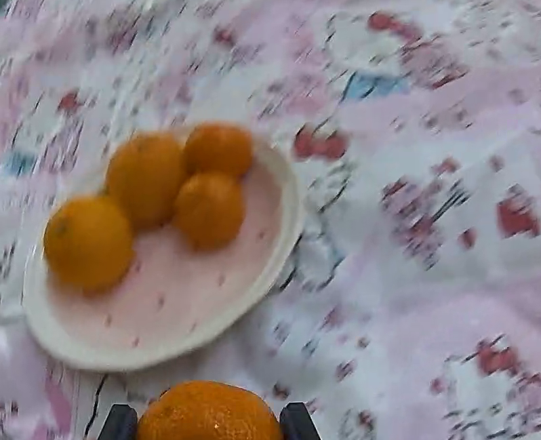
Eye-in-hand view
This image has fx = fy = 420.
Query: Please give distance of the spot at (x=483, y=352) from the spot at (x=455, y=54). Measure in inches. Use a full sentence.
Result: The 3D distance between the spot at (x=483, y=352) and the spot at (x=455, y=54) comes to 8.8 in.
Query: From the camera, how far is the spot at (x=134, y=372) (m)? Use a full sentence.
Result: The spot at (x=134, y=372) appears at a camera distance of 0.222 m.
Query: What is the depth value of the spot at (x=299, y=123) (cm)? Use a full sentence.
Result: Looking through the camera, the spot at (x=299, y=123) is about 30.6 cm away.
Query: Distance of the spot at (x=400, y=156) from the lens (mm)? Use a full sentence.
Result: Looking through the camera, the spot at (x=400, y=156) is about 255 mm away.
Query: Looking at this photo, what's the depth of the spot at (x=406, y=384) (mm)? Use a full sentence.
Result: The camera sees the spot at (x=406, y=384) at a depth of 184 mm.
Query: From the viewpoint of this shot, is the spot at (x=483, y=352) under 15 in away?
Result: yes
